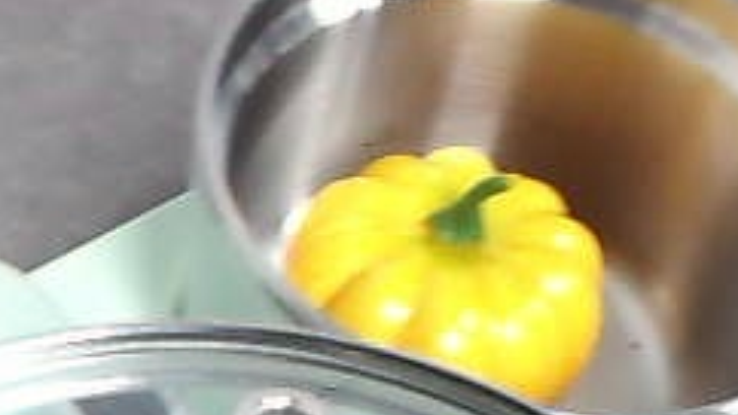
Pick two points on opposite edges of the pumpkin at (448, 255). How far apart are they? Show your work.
Real size: about 7.8 cm
Edge pixels: (313, 201), (602, 317)
Apparent size = sqrt((602 - 313)^2 + (317 - 201)^2) = 311 px
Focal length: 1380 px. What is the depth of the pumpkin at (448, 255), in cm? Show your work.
Depth = focal length * real size / apparent size = 1380 * 7.8 / 311 = 34.6 cm
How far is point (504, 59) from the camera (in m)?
0.375
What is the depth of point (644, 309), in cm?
39.2
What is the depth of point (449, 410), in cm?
18.4
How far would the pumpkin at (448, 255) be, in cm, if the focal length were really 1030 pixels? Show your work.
Depth = focal length * real size / apparent size = 1030 * 7.8 / 311 = 25.8 cm
